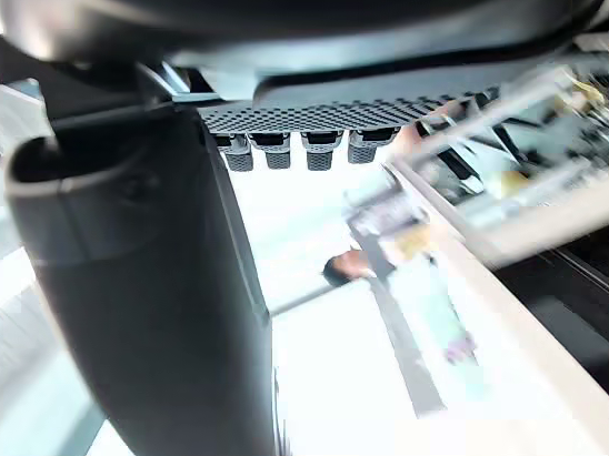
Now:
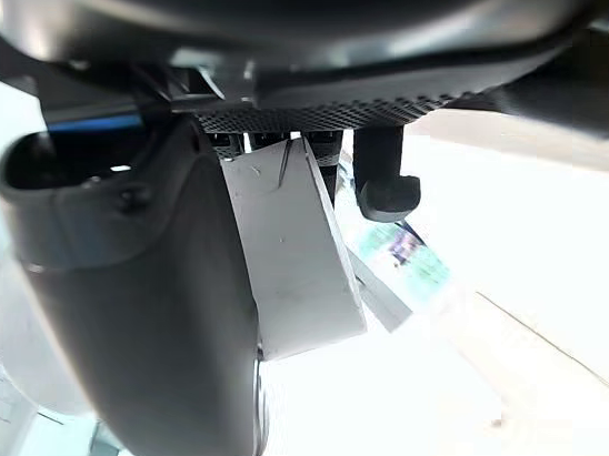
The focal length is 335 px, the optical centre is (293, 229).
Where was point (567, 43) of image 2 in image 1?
on the gripper
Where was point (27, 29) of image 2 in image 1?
on the gripper
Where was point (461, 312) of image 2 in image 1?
[490, 444]
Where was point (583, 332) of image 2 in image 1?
out of view
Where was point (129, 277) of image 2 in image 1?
on the gripper
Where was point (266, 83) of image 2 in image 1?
on the gripper
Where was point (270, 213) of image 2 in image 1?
out of view
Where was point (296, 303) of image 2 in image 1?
out of view
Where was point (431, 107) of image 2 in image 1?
on the gripper
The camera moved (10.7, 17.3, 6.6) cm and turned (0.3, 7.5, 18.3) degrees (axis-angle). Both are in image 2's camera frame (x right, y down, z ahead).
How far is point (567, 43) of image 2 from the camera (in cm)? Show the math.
Same point in image 1: it moves with the camera, so can't triangulate
Estimated depth ≈ 5.2 cm
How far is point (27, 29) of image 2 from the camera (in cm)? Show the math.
Same point in image 1: it moves with the camera, so can't triangulate
Estimated depth ≈ 4.4 cm
